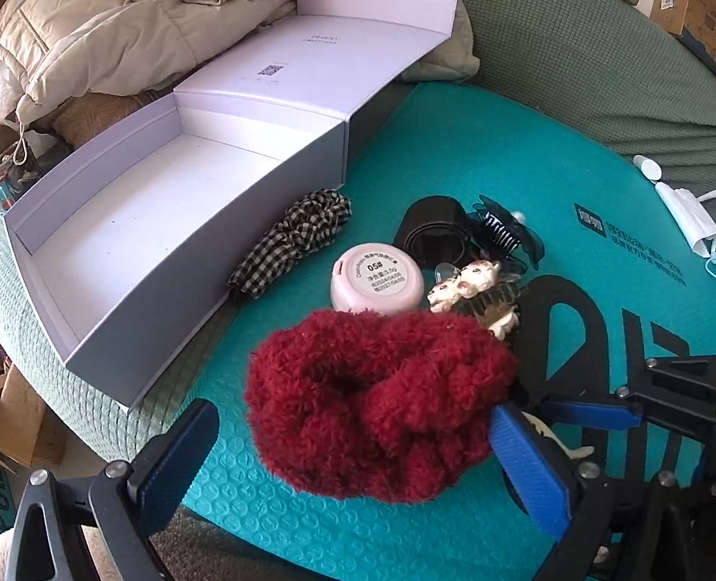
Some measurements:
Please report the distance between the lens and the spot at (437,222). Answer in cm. 17.8
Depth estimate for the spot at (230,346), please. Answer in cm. 16.3
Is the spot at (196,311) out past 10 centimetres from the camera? yes
